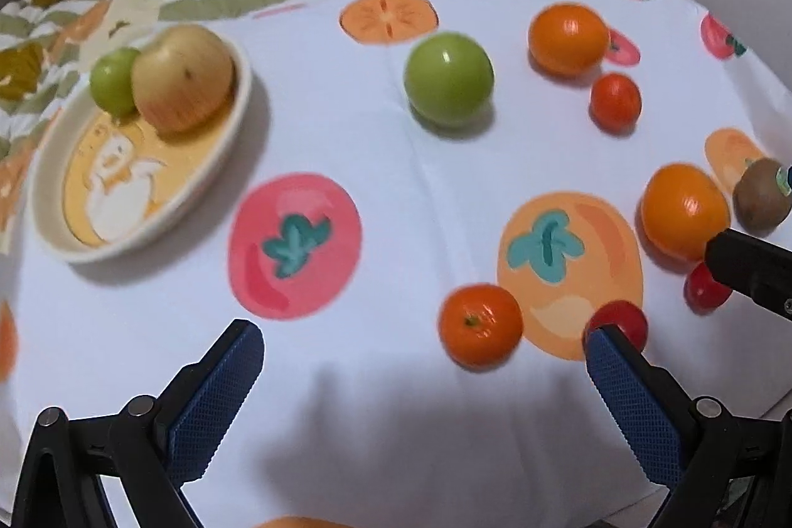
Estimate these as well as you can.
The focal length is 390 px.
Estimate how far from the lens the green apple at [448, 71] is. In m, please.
about 0.198 metres
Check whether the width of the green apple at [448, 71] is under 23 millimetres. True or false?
false
